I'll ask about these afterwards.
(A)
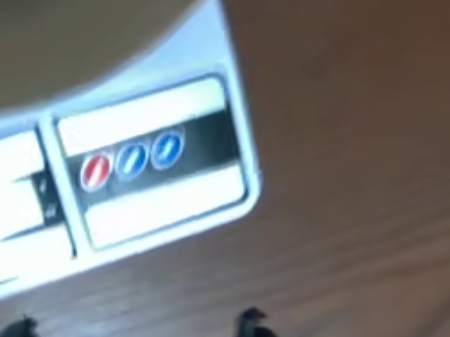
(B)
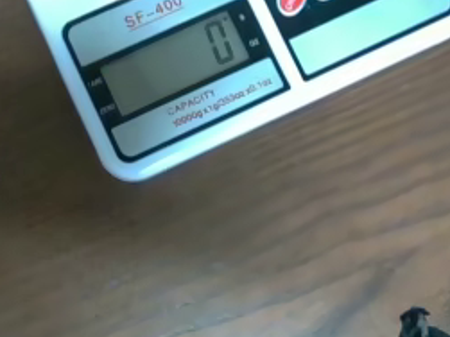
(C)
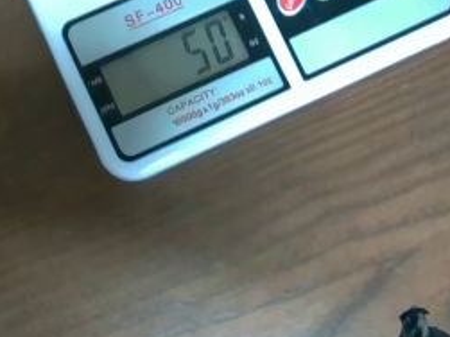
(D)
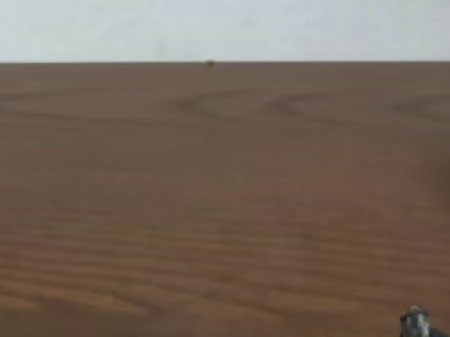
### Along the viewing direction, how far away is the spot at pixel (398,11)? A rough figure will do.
59 cm

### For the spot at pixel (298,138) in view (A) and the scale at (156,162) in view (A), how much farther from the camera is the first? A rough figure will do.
4 cm

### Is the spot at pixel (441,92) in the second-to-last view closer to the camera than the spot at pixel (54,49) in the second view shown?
No

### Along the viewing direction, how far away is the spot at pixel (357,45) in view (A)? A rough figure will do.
27 cm

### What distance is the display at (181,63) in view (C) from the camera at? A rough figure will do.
21 cm

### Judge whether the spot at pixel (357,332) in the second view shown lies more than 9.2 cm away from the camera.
Yes

